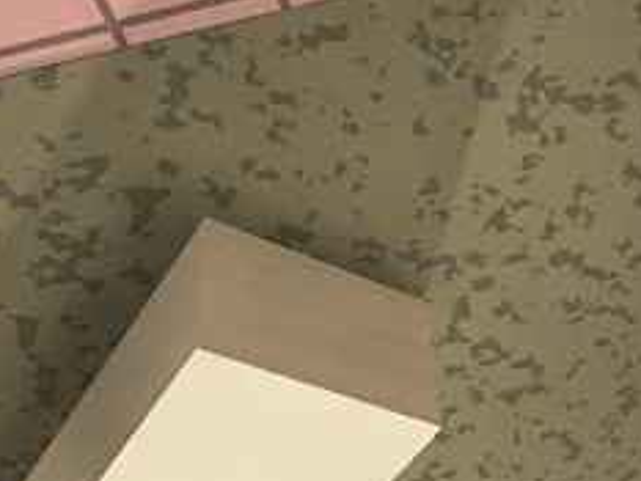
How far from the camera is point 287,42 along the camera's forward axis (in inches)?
3.89

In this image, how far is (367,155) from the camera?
0.351 feet

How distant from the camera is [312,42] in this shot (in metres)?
0.10

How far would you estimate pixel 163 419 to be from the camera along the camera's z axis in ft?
0.34

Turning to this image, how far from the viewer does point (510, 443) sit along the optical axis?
13.6 centimetres

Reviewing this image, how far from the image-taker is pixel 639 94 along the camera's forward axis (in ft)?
0.34
